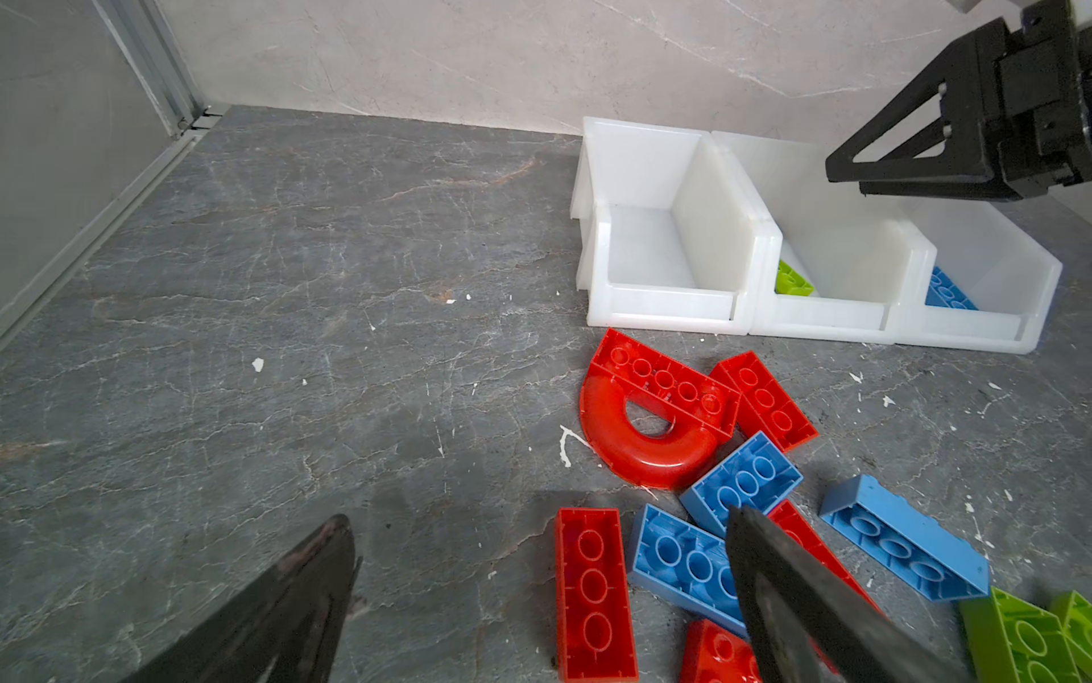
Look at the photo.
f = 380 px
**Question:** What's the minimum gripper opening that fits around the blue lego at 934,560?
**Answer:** 3.8 cm.

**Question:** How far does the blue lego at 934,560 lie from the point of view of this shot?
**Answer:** 20.2 cm.

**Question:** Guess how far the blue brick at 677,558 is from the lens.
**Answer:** 18.9 cm.

